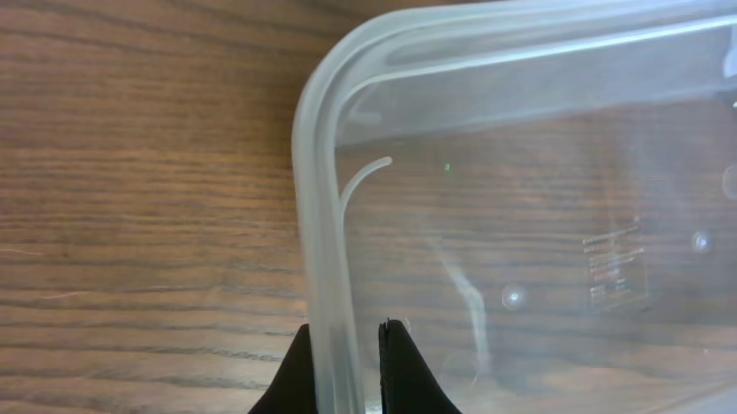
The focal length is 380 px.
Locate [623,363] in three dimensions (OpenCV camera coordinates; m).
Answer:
(0.154, 0.095, 0.225)

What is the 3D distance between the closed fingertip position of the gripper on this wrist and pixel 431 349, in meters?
0.12

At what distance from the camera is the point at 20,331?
0.18 m

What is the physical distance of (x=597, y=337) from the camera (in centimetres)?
22.2

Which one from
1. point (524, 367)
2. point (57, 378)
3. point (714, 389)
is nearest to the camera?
point (57, 378)

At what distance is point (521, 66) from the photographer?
220 millimetres

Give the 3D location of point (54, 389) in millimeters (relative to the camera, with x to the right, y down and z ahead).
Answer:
(-152, 87, 178)

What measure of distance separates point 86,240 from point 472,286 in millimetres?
200

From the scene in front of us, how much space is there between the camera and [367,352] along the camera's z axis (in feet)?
0.64

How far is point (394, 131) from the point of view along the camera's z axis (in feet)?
0.67

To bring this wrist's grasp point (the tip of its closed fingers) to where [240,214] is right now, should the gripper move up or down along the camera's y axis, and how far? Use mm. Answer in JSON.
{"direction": "up", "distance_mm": 30}

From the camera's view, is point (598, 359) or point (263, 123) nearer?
point (263, 123)

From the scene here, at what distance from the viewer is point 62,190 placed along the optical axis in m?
0.18

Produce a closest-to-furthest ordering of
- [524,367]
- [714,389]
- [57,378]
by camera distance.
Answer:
[57,378] → [524,367] → [714,389]

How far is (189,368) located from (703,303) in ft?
1.01

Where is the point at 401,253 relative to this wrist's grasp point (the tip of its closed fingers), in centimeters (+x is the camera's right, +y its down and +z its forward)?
(1.7, -0.9, 10.7)

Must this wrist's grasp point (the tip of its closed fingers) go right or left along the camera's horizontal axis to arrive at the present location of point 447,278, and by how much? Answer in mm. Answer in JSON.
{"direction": "right", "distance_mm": 43}

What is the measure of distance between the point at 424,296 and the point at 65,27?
0.752 ft

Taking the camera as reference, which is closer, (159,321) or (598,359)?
(159,321)

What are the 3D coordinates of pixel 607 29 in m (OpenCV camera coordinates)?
(0.149, -0.112, 0.232)

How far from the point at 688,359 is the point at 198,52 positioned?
0.34 meters

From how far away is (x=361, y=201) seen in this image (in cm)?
20.0

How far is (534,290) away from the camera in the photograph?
215 mm

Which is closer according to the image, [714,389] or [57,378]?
[57,378]

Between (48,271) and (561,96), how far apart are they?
0.957ft

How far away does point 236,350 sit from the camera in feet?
0.63

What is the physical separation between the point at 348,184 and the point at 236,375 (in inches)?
4.49
